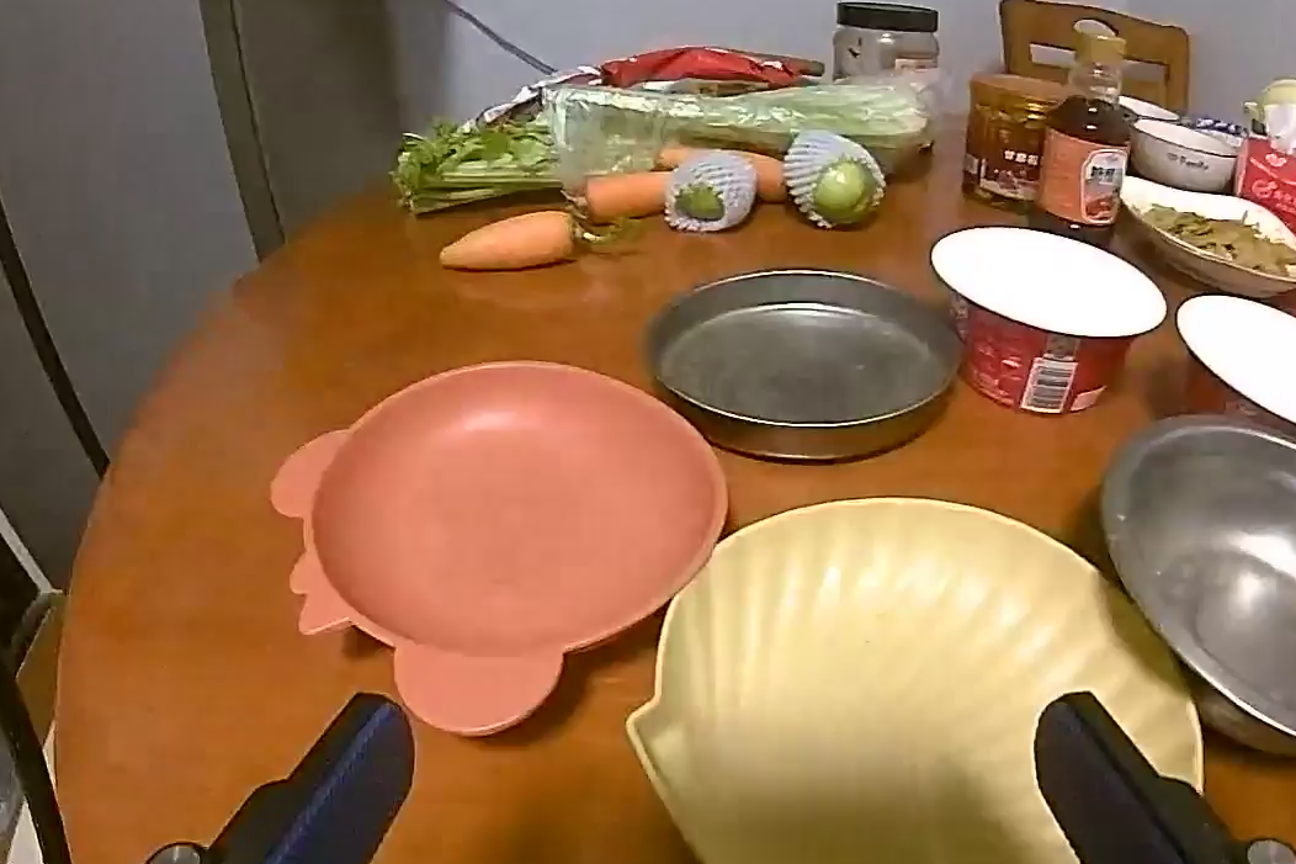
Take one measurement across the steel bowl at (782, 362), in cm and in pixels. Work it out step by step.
Actual span ≈ 14.0 cm
Edge pixels: (648, 365), (957, 365)
Span in the image = 957 − 648 = 309 px
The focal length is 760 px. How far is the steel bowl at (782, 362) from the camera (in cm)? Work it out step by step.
Distance from the camera = focal length × actual span ÷ span in the image = 760 × 14.0 ÷ 309 = 34.4 cm
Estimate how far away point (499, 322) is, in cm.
40.8
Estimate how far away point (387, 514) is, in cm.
26.5
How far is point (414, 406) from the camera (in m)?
0.292
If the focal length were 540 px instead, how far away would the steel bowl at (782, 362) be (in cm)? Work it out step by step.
Distance from the camera = focal length × actual span ÷ span in the image = 540 × 14.0 ÷ 309 = 24.5 cm
